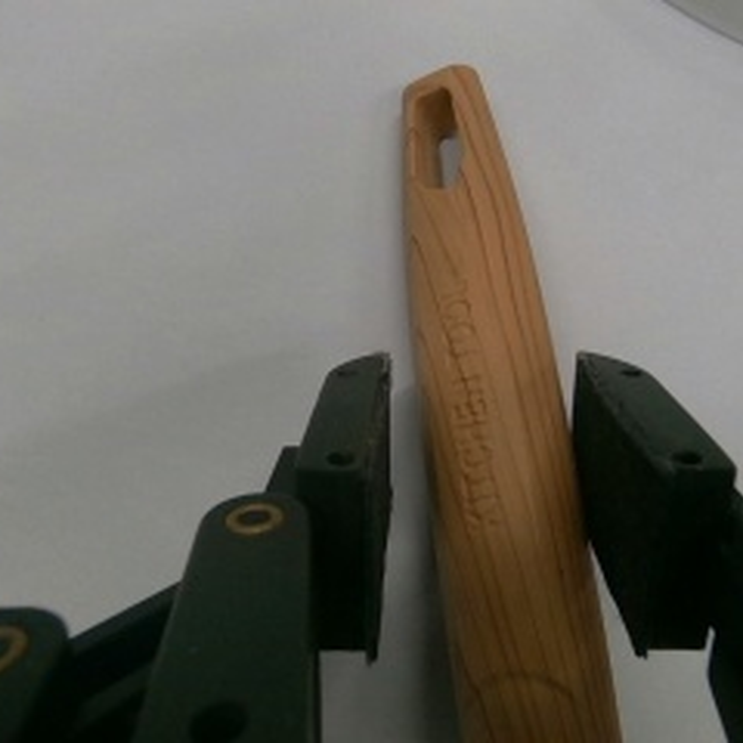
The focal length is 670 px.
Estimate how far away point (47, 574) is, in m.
0.10
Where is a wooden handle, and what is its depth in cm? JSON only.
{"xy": [534, 676], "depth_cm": 8.0}
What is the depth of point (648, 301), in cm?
12.6
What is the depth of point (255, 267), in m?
0.12
